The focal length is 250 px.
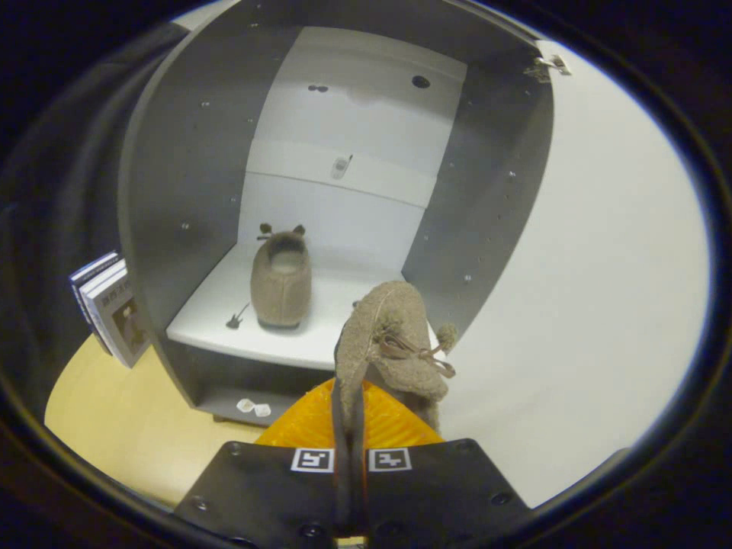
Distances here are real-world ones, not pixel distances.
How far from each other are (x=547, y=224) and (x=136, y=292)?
14.55 inches

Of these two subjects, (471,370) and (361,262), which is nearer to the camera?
(471,370)

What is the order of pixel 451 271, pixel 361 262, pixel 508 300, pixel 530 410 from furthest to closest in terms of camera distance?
pixel 361 262, pixel 451 271, pixel 508 300, pixel 530 410

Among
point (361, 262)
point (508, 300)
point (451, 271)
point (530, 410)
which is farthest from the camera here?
point (361, 262)

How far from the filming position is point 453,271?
0.323 meters

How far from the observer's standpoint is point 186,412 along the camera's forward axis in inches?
13.04

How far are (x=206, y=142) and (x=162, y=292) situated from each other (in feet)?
0.671

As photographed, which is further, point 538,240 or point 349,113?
point 349,113

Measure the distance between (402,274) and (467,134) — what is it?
0.332 metres

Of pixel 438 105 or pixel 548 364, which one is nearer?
pixel 548 364

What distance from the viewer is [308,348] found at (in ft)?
0.797

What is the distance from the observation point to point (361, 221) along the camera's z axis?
46.0 centimetres

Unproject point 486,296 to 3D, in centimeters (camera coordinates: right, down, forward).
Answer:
(12.8, 2.5, 24.4)

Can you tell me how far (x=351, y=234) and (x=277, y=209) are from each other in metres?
0.152

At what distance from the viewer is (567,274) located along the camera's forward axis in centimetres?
14.7

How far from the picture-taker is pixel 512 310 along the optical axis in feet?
0.657

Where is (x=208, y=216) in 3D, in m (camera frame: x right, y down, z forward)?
(-0.211, -0.094, 0.282)

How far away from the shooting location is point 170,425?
0.931 ft

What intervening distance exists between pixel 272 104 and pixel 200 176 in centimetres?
24.2

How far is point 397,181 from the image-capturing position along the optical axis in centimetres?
42.6

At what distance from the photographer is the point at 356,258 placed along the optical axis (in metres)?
0.496

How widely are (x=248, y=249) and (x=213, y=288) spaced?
6.00 inches

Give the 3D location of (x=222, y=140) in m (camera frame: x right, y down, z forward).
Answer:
(-0.188, -0.211, 0.249)
